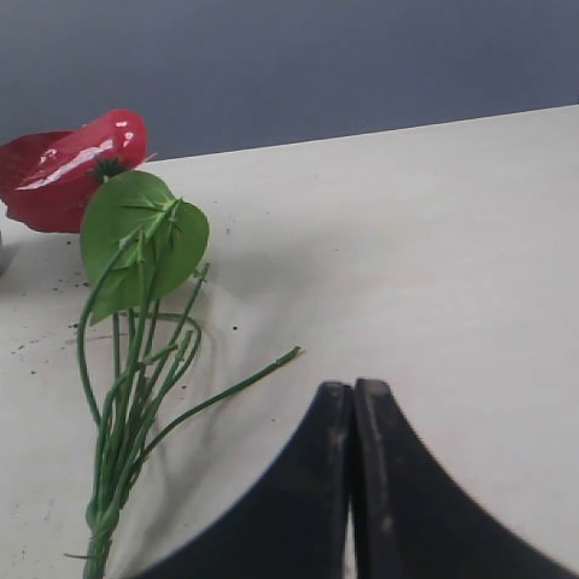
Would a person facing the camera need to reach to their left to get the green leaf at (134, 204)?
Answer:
No.
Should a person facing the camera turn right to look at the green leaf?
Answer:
Yes.
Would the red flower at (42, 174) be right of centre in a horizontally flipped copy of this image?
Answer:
Yes.
